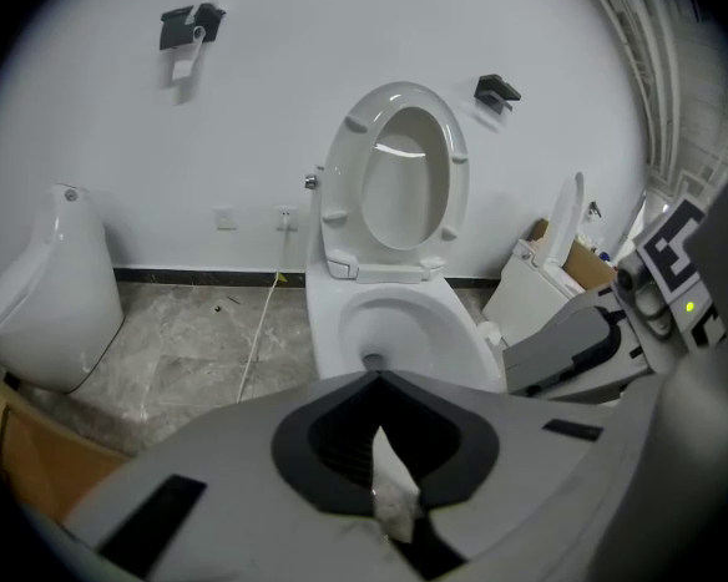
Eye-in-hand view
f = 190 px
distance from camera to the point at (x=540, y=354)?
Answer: 11.7 cm.
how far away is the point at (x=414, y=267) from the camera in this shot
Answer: Looks like 45.4 cm.
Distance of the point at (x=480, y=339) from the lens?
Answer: Depth: 36.3 cm.
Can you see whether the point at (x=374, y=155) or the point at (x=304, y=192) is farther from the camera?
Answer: The point at (x=304, y=192) is further.
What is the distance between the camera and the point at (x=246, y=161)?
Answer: The point at (x=246, y=161) sits about 49.9 cm away.
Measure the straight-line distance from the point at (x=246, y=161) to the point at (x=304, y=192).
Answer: approx 23.6 cm
